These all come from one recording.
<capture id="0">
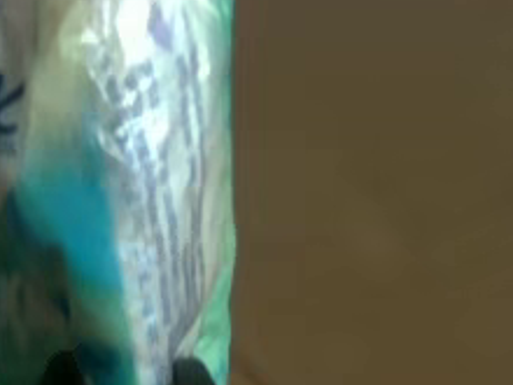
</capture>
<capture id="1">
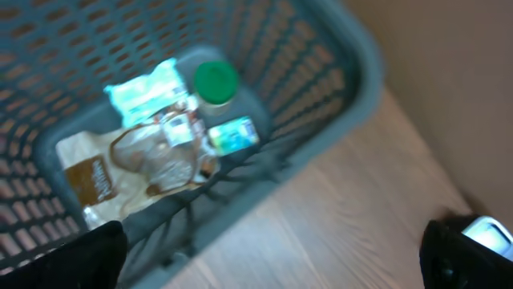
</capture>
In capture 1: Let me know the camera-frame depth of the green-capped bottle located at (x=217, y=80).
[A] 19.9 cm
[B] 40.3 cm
B
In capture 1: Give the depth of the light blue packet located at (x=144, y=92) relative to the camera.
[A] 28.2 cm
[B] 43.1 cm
B
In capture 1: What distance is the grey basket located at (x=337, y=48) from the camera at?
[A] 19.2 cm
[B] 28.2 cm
B
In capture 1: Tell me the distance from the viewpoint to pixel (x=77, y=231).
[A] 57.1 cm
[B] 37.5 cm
B
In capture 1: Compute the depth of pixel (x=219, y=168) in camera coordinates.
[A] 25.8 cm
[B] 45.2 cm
B
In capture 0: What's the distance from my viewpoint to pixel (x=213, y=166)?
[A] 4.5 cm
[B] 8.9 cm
B
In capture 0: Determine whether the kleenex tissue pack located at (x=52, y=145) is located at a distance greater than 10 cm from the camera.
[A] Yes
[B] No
B
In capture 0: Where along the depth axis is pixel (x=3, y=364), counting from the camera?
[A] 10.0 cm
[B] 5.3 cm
A
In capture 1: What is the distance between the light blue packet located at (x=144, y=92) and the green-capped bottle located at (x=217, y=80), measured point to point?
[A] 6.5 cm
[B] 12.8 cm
B
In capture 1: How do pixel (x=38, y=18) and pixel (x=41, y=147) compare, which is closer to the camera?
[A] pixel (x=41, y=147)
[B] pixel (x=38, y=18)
B
